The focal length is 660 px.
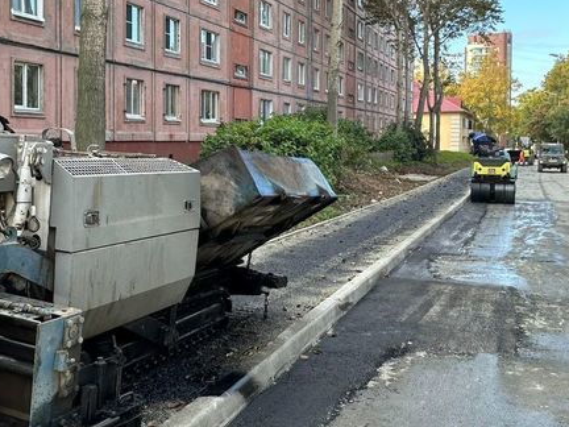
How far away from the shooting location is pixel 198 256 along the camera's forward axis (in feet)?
15.2

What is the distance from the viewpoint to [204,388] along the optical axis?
456 centimetres

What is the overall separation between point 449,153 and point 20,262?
57.7 m

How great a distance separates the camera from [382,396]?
482 cm

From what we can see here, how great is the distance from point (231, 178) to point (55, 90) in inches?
661

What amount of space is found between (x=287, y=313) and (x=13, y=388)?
387 centimetres

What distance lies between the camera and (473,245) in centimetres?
1185

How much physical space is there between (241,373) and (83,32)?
7.10 m

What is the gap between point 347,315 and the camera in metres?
6.97

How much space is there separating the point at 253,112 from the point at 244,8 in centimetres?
542

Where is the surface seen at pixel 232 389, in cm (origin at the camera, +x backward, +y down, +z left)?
(-450, 117, 35)

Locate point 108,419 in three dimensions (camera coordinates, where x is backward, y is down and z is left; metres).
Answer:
(-3.19, 0.98, 0.84)

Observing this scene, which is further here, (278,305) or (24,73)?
(24,73)

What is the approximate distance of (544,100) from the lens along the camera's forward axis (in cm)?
7608

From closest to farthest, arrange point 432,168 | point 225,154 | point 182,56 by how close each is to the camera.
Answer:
point 225,154
point 182,56
point 432,168

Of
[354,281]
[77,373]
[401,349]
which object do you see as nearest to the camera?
[77,373]

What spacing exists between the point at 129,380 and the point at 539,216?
1448cm

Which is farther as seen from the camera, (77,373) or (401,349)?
(401,349)

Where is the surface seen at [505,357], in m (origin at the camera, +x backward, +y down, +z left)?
(-5.73, 1.18, -1.82)

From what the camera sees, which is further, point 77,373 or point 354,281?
point 354,281

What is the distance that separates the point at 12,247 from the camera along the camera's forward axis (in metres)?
2.94

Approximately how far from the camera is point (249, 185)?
4332mm

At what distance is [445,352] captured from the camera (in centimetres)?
583
